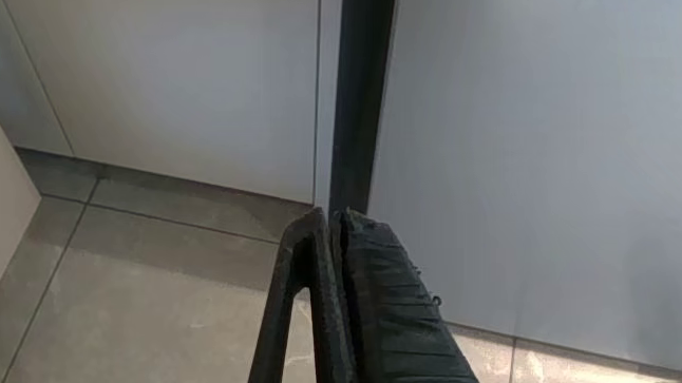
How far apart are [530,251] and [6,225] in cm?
55.4

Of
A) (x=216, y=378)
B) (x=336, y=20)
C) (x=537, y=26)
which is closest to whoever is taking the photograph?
(x=537, y=26)

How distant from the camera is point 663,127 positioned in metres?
0.449

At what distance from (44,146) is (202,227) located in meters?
0.207

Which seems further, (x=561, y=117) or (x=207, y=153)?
(x=207, y=153)

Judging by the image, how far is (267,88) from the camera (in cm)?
61.3

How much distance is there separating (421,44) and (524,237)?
21.3 centimetres

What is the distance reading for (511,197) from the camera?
537 millimetres

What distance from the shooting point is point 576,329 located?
26.56 inches

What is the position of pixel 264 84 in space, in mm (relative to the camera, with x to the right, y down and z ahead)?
(-69, -93, 612)

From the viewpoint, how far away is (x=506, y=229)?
1.873 ft

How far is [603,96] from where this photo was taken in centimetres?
44.0

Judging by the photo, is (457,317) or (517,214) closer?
(517,214)

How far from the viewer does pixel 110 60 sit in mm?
631

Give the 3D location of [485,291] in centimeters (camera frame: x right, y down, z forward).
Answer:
(13.6, 9.7, 65.6)

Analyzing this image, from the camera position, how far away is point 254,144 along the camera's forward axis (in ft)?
2.245

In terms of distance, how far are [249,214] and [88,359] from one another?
0.251 metres

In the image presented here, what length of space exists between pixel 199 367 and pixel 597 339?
1.341 ft

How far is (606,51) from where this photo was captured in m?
0.414

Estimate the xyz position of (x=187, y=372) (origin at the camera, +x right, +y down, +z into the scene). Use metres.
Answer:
(-0.167, 0.196, 0.710)

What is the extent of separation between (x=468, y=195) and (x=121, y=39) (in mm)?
332

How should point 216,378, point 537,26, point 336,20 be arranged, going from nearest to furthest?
point 537,26 < point 336,20 < point 216,378
